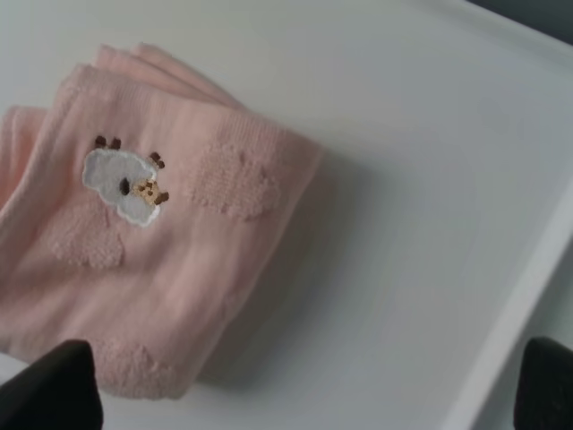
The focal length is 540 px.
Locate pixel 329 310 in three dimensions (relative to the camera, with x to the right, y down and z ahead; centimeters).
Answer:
(2.0, 4.7, 27.4)

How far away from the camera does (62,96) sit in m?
0.234

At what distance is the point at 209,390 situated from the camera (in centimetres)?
27.8

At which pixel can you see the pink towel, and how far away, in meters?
[153, 260], 0.234 meters

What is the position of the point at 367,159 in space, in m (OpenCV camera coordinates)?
(0.040, -0.029, 0.278)

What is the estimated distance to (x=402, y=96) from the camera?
278 mm

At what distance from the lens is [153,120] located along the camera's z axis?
0.236 meters

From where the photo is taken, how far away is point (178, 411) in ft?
0.914

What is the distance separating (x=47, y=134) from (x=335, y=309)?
0.508 feet

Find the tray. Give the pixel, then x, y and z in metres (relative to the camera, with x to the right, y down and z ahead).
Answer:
(402, 179), at (0.057, -0.019, 0.275)

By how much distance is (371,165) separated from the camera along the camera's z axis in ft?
0.909

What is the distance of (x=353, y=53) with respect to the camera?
0.923 feet

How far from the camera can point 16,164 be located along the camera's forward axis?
9.52 inches

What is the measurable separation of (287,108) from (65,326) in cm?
14.8

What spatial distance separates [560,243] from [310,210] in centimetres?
11.9

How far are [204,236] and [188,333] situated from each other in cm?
4.2
